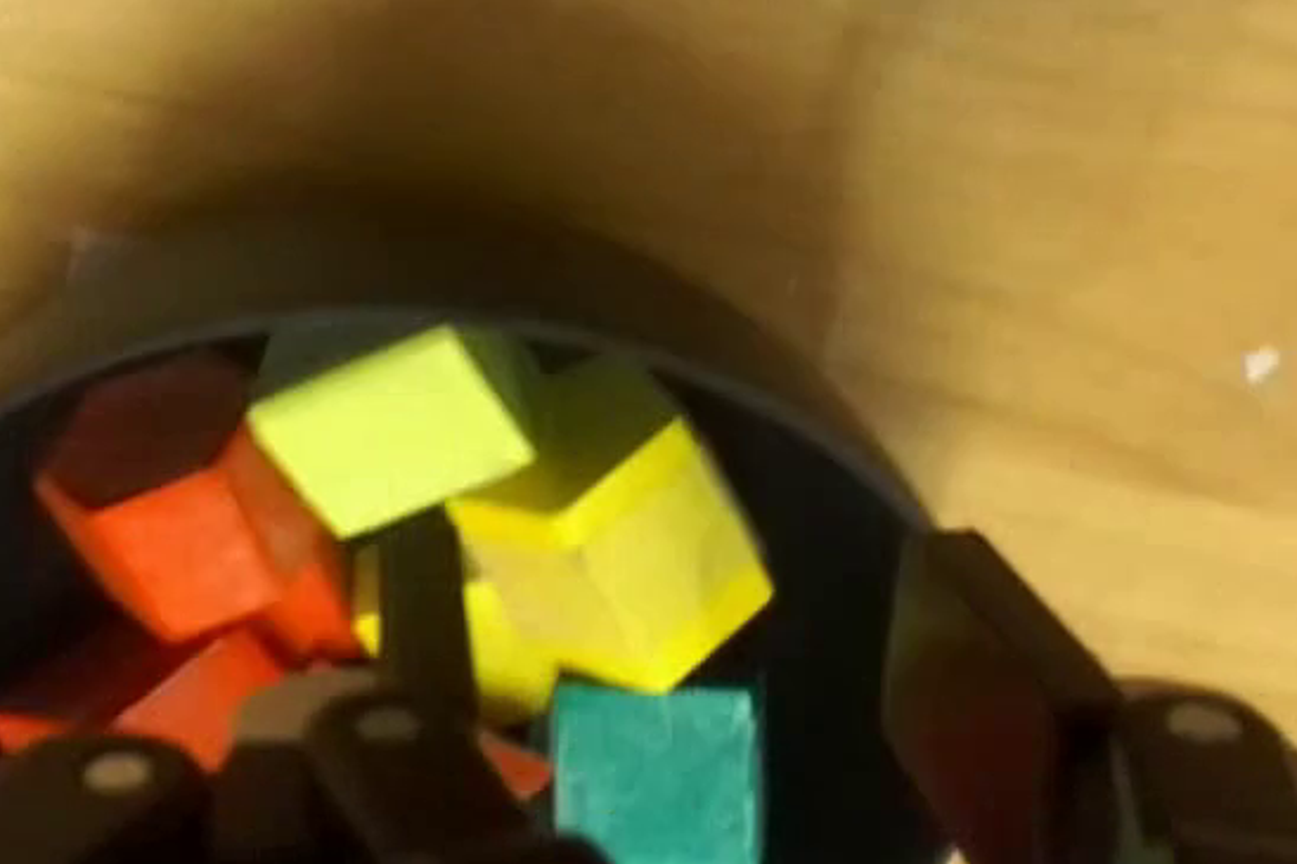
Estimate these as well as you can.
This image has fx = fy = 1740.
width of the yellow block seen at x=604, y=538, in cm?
3.9 cm
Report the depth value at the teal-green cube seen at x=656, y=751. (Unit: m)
0.279 m
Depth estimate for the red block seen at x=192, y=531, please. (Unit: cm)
25.6 cm
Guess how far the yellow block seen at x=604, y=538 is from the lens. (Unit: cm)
25.2 cm
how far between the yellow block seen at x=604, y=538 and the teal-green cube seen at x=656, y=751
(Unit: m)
0.046 m
